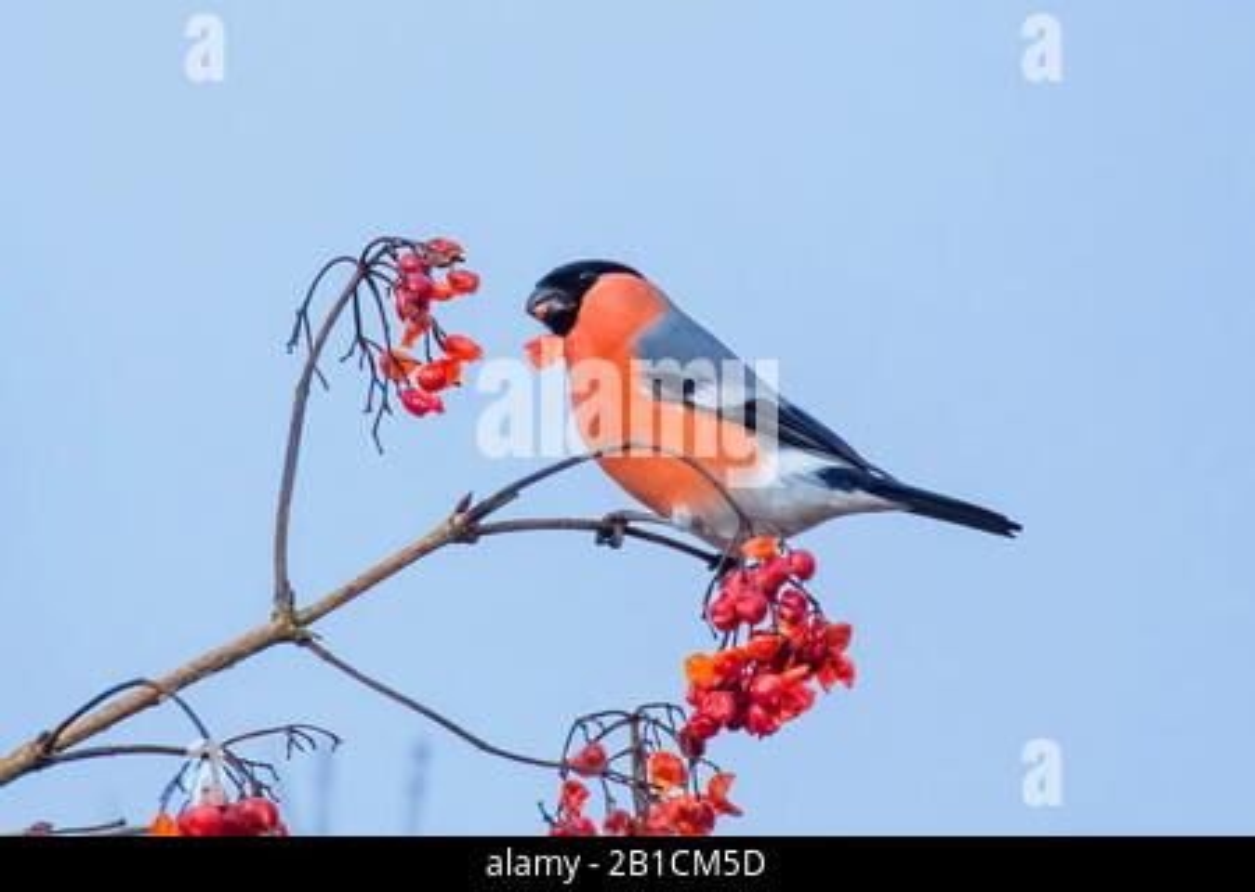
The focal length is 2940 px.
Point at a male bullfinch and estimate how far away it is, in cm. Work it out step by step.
Location: (706, 422)
Opposite edges: (528, 305), (1013, 533)
Size in the image = √((1013 - 528)² + (533 - 305)²) = 536 px
Physical size ≈ 17.7 cm
Depth = focal length × physical size / size in the image = 2940 × 17.7 / 536 = 97.1 cm
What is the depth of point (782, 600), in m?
0.71
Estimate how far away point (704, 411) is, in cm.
96.9
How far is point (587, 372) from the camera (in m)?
1.00
